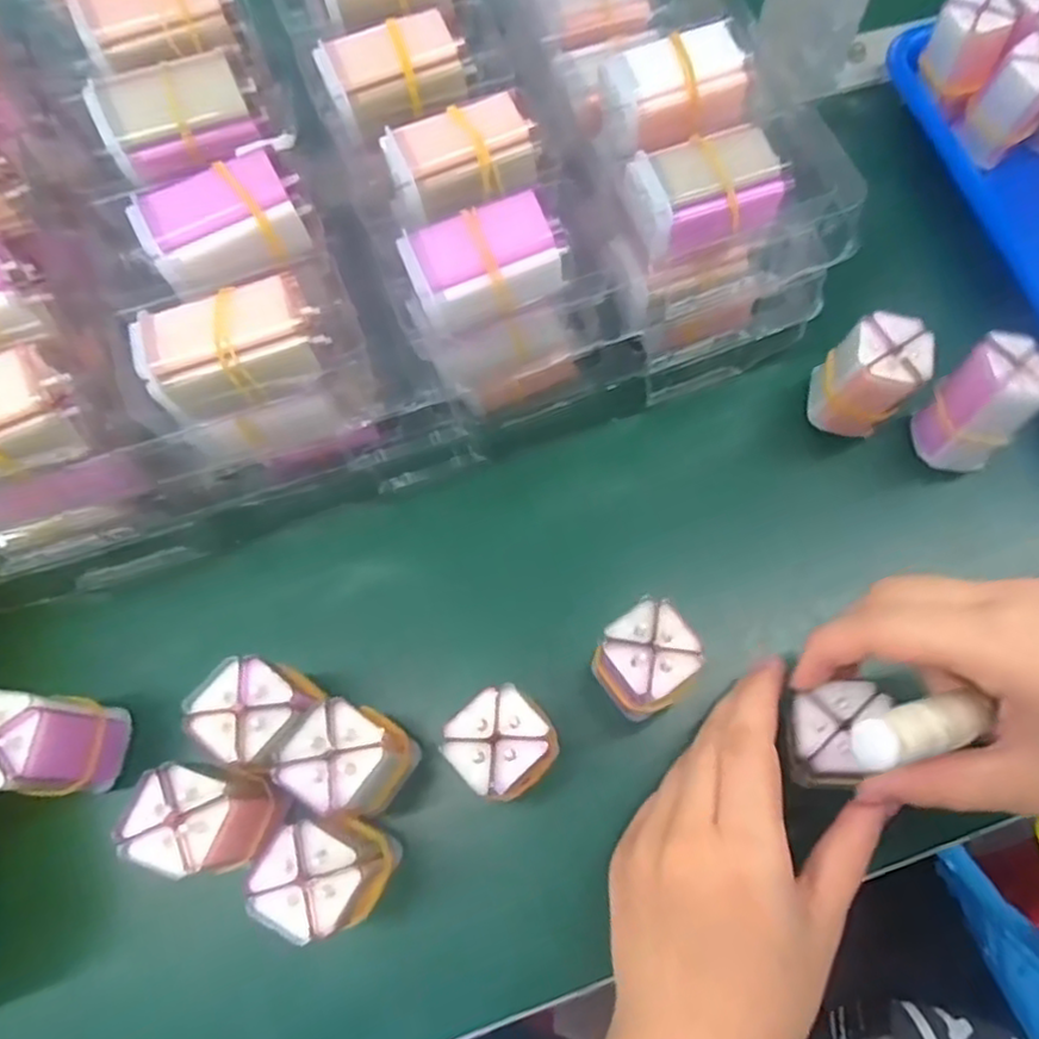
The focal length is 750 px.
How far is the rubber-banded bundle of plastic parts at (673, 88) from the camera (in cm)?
31.2
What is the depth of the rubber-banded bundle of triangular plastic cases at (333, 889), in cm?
26.9
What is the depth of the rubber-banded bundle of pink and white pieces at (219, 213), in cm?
28.5
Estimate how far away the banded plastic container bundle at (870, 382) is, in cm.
34.4
